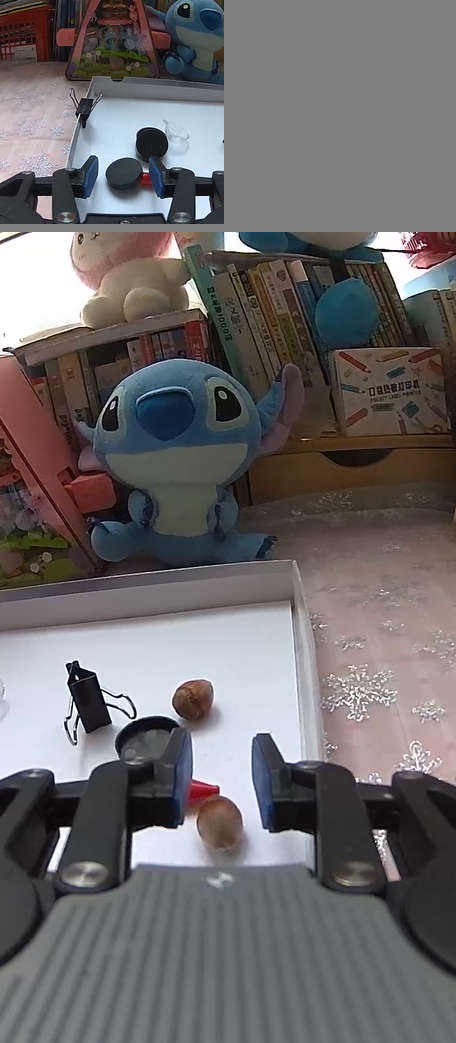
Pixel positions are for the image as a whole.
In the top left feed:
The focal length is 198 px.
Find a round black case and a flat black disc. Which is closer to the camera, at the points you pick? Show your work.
Round black case: at (151, 145), depth ~ 19.6 cm
Flat black disc: at (124, 177), depth ~ 16.4 cm
Compare the depths: 16.4 < 19.6
Answer: flat black disc
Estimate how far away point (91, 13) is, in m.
0.311
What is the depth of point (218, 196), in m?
0.074
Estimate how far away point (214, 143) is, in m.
0.231
